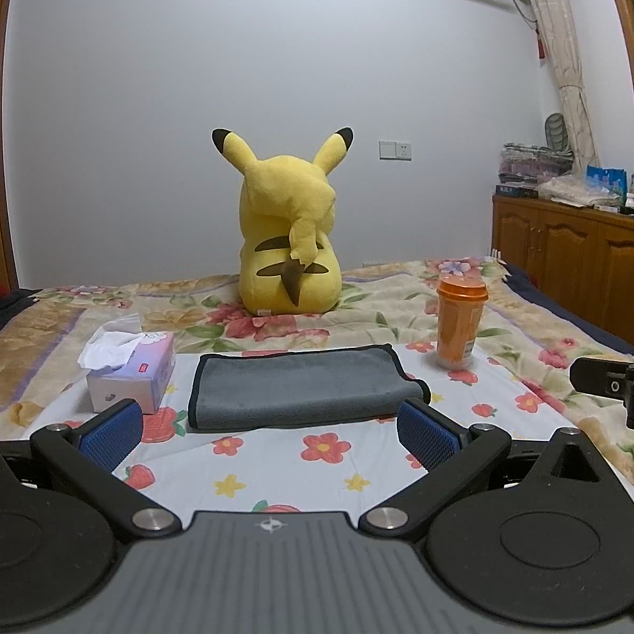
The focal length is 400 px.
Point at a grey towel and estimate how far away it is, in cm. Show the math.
Position in the image: (344, 385)
Edges: (191, 394), (422, 381)
Span in pixels = sqrt((422 - 191)**2 + (394 - 381)**2) = 231 px
True span ~ 29.6 cm
Depth = focal length * true span / span in pixels = 400 * 29.6 / 231 = 51.3 cm
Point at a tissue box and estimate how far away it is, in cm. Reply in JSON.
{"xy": [143, 378], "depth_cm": 46.1}
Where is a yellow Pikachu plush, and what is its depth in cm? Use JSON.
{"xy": [288, 263], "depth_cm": 80.5}
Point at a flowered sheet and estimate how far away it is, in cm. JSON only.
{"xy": [389, 303], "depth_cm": 91.0}
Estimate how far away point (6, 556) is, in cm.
4.1
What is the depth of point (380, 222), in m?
1.853
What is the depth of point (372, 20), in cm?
151.6
